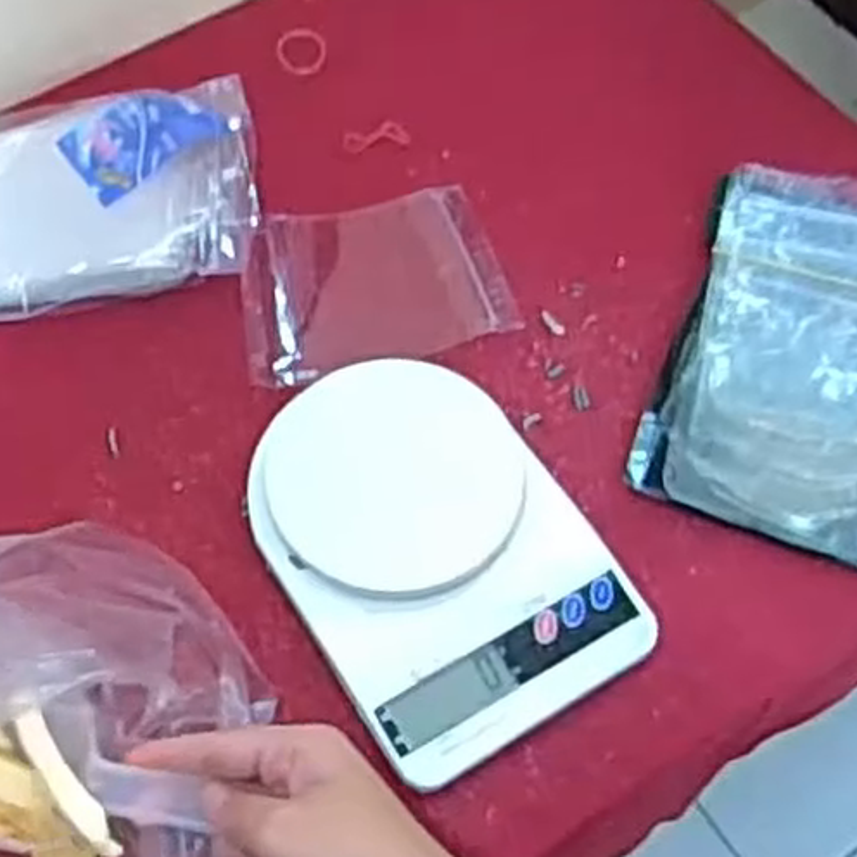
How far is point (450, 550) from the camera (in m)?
0.521
